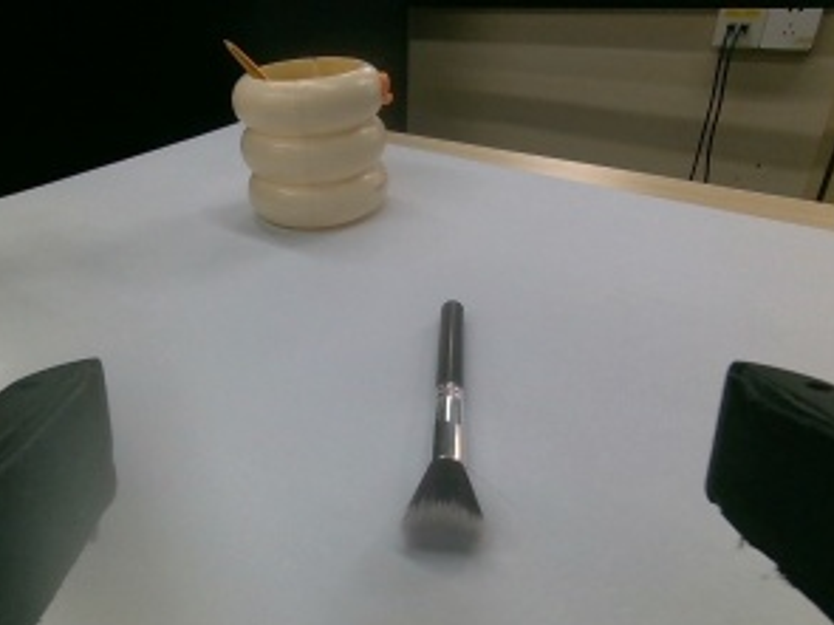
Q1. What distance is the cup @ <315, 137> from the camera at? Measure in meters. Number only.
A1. 0.392

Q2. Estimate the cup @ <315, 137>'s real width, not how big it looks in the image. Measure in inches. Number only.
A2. 3.9

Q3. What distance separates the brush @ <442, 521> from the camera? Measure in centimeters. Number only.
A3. 19.5

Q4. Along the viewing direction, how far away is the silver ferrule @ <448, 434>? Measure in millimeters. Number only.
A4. 234

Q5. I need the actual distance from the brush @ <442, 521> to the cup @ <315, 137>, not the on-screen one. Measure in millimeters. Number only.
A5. 276

